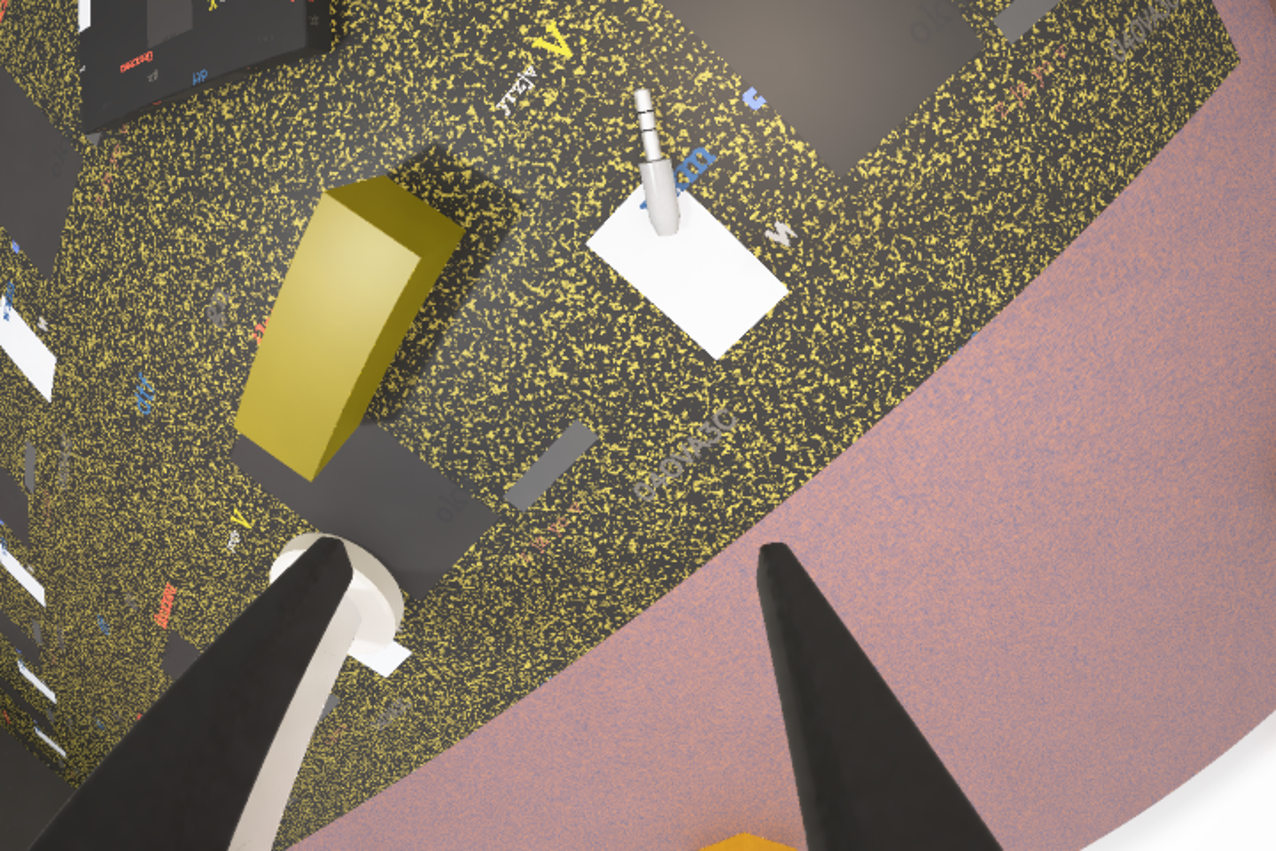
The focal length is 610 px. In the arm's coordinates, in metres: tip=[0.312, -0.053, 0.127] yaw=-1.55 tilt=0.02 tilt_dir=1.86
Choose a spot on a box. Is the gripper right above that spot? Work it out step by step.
Box: at (185, 50)
Spot straight below the gripper: (608, 310)
Offset right in the picture ≈ -0.190 m
Offset up in the picture ≈ 0.144 m
Picture right, in the arm's axes = (cos(yaw), sin(yaw)) = (cos(-1.55), sin(-1.55)) = (0.021, -1.000)
Picture up, in the arm's axes = (-sin(yaw), cos(yaw)) = (1.000, 0.021)
Move = offset right × picture right + offset up × picture up = -0.190 × (0.021, -1.000) + 0.144 × (1.000, 0.021) = (0.140, 0.193) m
Goal = tip + move = (0.312, -0.053) + (0.140, 0.193) = (0.452, 0.140) m
Length of the move = √(0.140² + 0.193²) = 0.238 m
Lined up (within 0.02 m)? 0.238 ≥ 0.02, so no
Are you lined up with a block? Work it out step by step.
Block: at (341, 318)
Spot straight below the gripper: (608, 310)
Offset right in the picture ≈ -0.099 m
Offset up in the picture ≈ 0.018 m
Picture right, in the arm's axes = (cos(yaw), sin(yaw)) = (cos(-1.55), sin(-1.55)) = (0.021, -1.000)
Picture up, in the arm's axes = (-sin(yaw), cos(yaw)) = (1.000, 0.021)
Move = offset right × picture right + offset up × picture up = -0.099 × (0.021, -1.000) + 0.018 × (1.000, 0.021) = (0.016, 0.099) m
Goal = tip + move = (0.312, -0.053) + (0.016, 0.099) = (0.328, 0.046) m
Length of the move = √(0.016² + 0.099²) = 0.100 m
Lined up (within 0.02 m)? 0.100 ≥ 0.02, so no
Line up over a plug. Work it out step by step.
Plug: at (656, 172)
Spot straight below the gripper: (608, 310)
Offset right in the picture ≈ 0.021 m
Offset up in the picture ≈ 0.062 m
Picture right, in the arm's axes = (cos(yaw), sin(yaw)) = (cos(-1.55), sin(-1.55)) = (0.021, -1.000)
Picture up, in the arm's axes = (-sin(yaw), cos(yaw)) = (1.000, 0.021)
Move = offset right × picture right + offset up × picture up = 0.021 × (0.021, -1.000) + 0.062 × (1.000, 0.021) = (0.062, -0.020) m
Goal = tip + move = (0.312, -0.053) + (0.062, -0.020) = (0.374, -0.073) m
Length of the move = √(0.062² + (-0.020)²) = 0.065 m
Lined up before moving (within 0.02 m)? 0.065 ≥ 0.02, so no
